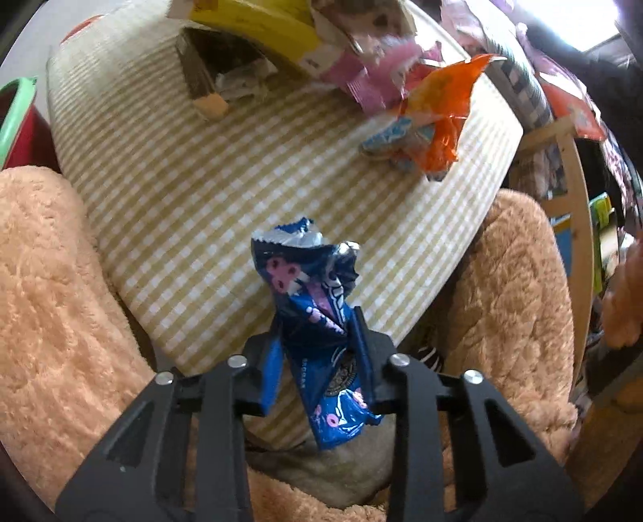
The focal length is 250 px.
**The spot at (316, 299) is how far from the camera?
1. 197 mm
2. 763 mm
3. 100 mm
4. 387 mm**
3. 100 mm

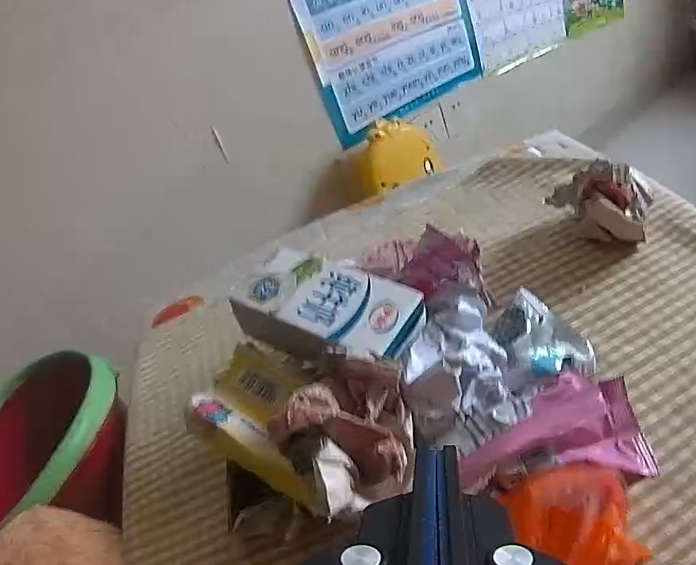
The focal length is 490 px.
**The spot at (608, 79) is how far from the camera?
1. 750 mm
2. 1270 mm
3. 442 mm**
2. 1270 mm

